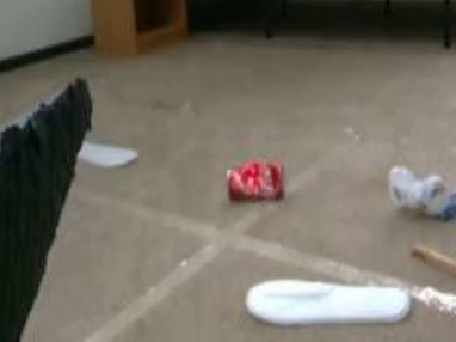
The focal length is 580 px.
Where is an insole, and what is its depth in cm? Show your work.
Pixel: (328, 301)
Edges: (245, 302), (411, 302)
Size in pixels = 411 − 245 = 166 px
Actual size ≈ 27.9 cm
Depth = focal length × actual size ÷ size in pixels = 580 × 27.9 ÷ 166 = 97.5 cm
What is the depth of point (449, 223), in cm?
118.8
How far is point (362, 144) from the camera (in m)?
1.62
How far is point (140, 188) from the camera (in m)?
1.49
